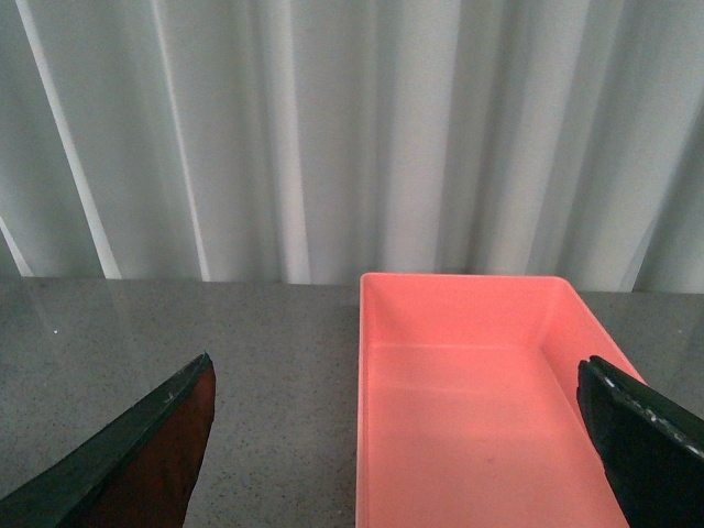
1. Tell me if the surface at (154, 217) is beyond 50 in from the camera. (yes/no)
No
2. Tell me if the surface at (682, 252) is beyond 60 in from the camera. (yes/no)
No
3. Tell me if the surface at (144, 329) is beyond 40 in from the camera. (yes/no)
No
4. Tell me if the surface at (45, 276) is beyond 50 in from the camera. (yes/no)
No
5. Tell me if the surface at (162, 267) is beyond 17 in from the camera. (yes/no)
Yes
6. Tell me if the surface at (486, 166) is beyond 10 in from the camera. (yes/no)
Yes
